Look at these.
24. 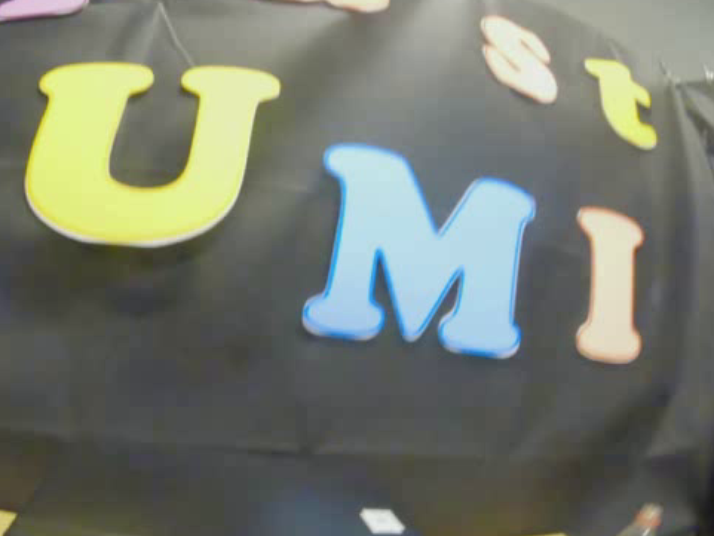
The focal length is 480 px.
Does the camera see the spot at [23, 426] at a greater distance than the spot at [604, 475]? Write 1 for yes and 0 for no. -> 0
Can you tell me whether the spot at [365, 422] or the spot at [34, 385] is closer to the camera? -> the spot at [34, 385]
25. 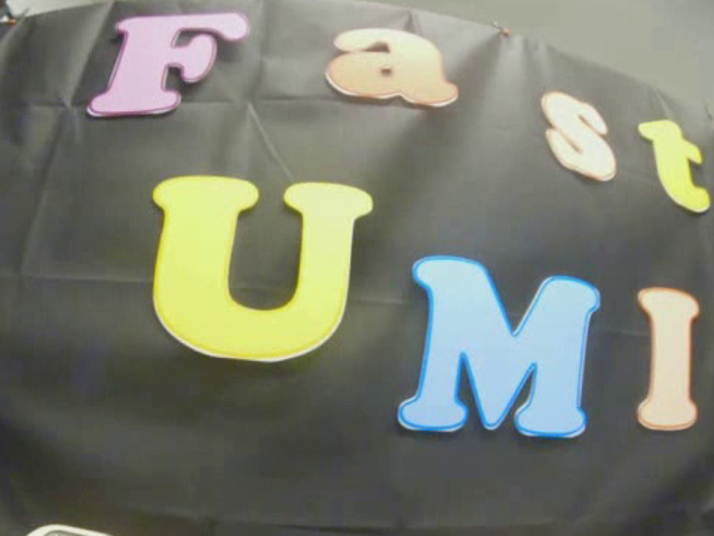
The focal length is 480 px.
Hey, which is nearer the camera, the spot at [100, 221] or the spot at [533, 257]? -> the spot at [100, 221]
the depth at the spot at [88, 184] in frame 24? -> 557 millimetres
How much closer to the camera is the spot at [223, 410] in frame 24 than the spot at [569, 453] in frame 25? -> 150 millimetres
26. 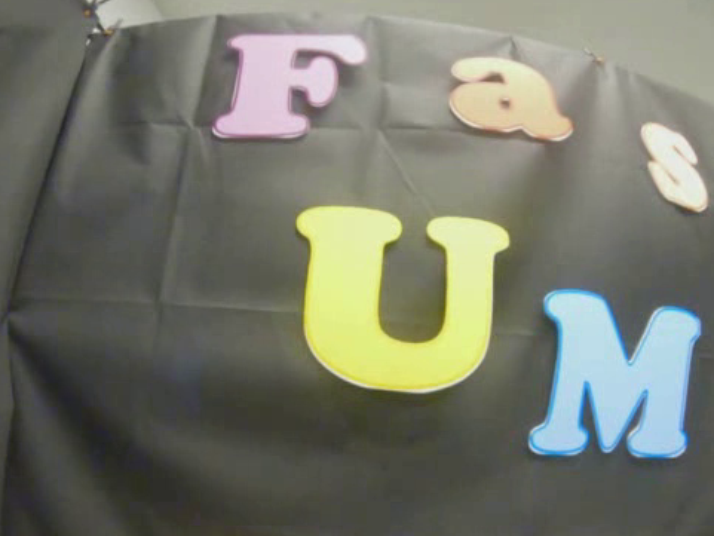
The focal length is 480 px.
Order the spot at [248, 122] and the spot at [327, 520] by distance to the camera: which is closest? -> the spot at [327, 520]
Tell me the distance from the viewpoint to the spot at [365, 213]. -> 822 millimetres
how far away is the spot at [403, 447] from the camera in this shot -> 712 millimetres
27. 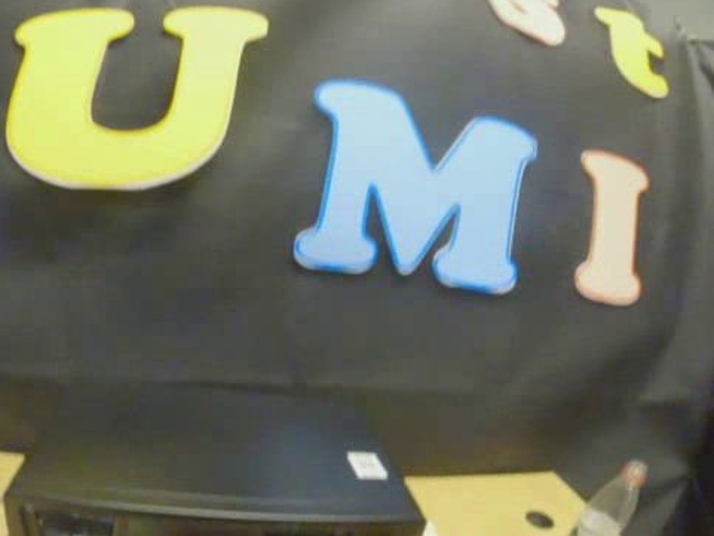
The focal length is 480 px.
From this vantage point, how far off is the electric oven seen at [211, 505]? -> 292 millimetres
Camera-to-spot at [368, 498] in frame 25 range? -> 681 millimetres
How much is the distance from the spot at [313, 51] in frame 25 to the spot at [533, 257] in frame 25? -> 607 millimetres
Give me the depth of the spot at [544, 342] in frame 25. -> 791 millimetres
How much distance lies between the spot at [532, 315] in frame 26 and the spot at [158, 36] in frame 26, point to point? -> 1049 millimetres
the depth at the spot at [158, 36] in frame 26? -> 954 millimetres
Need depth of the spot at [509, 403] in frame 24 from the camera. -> 732 millimetres
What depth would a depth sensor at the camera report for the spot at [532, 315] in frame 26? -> 787 millimetres
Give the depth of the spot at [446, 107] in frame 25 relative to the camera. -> 872 millimetres
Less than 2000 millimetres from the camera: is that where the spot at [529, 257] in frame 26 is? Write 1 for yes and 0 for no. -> 1
